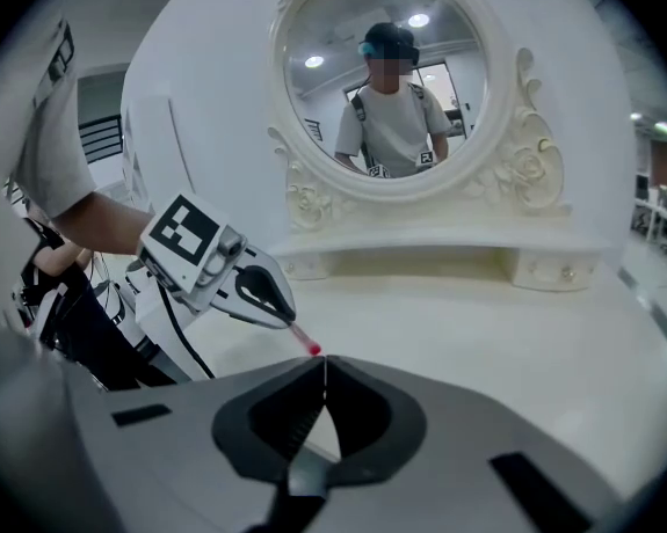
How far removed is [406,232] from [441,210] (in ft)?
0.330

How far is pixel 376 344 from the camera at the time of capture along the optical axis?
225mm

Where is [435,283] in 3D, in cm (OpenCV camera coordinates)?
(19.2, 3.2, 30.3)

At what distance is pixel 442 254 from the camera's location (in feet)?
1.160

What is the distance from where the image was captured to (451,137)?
0.851 ft

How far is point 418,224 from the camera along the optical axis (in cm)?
34.7

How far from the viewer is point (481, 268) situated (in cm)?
29.3

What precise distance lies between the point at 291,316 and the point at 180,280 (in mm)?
139

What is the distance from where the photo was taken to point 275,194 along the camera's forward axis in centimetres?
51.9

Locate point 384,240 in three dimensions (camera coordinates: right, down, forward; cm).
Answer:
(9.3, -4.7, 30.8)

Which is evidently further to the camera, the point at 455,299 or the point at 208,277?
the point at 455,299

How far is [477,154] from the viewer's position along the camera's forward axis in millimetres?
233

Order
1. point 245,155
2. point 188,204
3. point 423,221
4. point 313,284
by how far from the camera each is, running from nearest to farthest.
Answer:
point 188,204
point 423,221
point 313,284
point 245,155

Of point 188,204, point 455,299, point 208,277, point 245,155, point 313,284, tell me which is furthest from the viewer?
point 245,155

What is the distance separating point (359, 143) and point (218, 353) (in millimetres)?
548

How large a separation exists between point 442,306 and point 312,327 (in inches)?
8.53

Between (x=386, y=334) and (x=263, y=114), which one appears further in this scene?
(x=263, y=114)

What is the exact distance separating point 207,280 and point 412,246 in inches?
11.70

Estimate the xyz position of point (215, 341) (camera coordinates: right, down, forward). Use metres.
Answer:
(-0.251, 0.160, 0.311)

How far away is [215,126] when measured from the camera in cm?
49.5

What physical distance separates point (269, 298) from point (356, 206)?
0.297 meters

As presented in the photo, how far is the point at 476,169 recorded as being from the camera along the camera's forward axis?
0.819 ft
